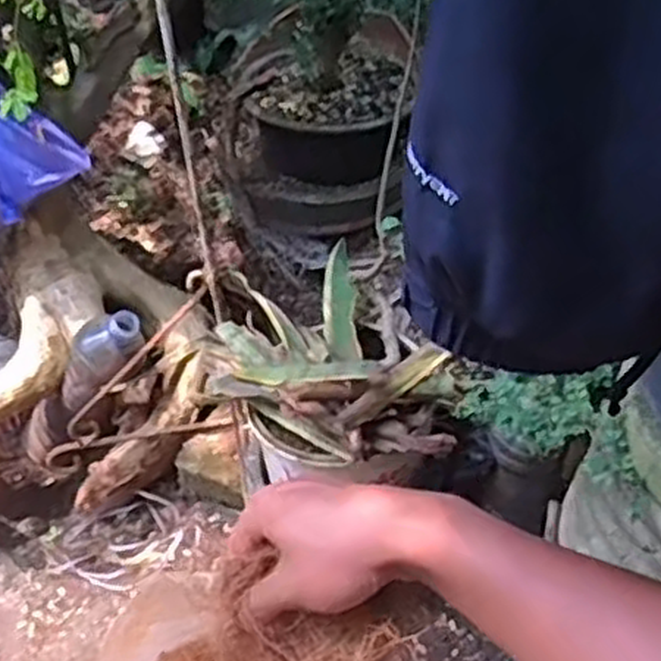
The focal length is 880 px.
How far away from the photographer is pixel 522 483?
0.82m

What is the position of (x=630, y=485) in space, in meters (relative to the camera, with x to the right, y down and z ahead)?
(0.209, 0.109, 0.593)

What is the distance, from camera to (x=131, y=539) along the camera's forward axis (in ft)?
3.48

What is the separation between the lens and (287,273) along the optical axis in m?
1.21

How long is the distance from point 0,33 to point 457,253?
74.8 cm

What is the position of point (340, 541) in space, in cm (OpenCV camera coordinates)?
(0.5, 10.8, 43.6)

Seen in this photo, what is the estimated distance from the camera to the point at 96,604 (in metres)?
0.93

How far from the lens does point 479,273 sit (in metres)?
0.29

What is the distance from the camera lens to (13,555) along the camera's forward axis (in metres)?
1.03

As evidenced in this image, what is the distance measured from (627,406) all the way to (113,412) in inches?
24.63

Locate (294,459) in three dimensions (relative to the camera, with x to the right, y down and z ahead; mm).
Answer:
(-32, 120, 794)

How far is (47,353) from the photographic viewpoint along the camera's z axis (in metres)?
1.03

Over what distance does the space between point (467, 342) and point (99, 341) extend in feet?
2.34

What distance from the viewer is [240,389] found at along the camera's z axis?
2.682 ft

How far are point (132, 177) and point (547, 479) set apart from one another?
3.120 ft

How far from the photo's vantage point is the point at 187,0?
1729mm

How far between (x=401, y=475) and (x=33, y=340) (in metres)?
0.47
